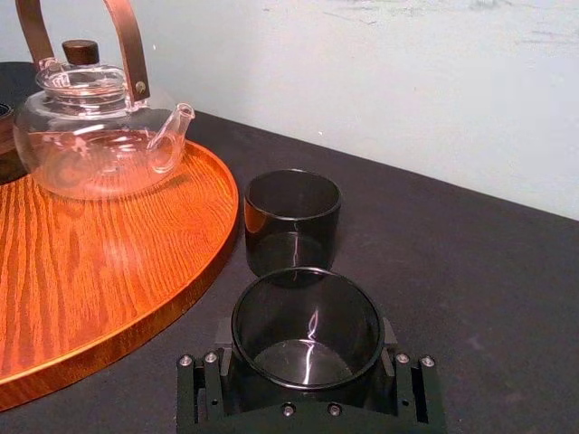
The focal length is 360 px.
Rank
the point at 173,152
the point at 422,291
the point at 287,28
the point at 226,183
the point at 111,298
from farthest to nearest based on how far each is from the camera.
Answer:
the point at 287,28
the point at 226,183
the point at 173,152
the point at 422,291
the point at 111,298

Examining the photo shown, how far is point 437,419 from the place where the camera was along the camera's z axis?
0.134 metres

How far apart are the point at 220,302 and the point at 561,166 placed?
0.334m

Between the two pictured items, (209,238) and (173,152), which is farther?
(173,152)

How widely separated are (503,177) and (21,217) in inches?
17.79

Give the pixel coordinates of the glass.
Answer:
[305, 325]

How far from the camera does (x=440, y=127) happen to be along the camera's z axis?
0.374m

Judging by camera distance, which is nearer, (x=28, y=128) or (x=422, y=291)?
(x=422, y=291)

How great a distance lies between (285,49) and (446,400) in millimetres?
395

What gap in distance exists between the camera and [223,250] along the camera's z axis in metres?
0.264

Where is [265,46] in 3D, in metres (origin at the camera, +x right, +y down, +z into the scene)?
(-0.032, -0.217, 0.437)

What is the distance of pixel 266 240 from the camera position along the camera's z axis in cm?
23.2

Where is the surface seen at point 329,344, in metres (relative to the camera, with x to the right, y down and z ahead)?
(0.021, 0.066, 0.192)

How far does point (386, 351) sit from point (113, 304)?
0.170 meters

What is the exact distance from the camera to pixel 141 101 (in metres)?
0.296

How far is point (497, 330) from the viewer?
225mm

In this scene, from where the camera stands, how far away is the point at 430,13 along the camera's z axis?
0.331 meters

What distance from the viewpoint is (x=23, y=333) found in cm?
20.5
